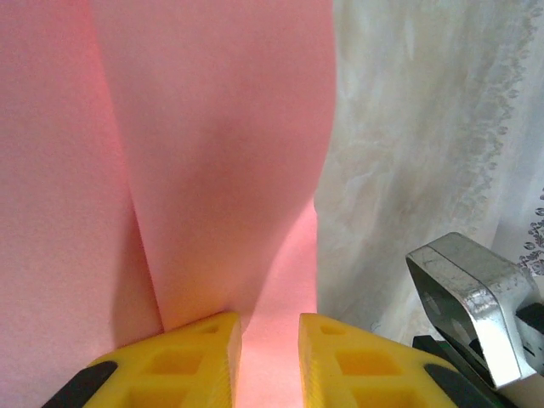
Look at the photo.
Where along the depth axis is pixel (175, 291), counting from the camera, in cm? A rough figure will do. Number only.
7
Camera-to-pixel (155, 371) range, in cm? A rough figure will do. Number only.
7
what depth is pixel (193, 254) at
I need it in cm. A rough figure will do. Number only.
7
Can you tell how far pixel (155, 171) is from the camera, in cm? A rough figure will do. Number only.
6
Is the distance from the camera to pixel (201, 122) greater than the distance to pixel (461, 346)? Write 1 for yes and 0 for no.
0
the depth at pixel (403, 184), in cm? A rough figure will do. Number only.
17
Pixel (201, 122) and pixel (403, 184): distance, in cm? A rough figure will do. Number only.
13
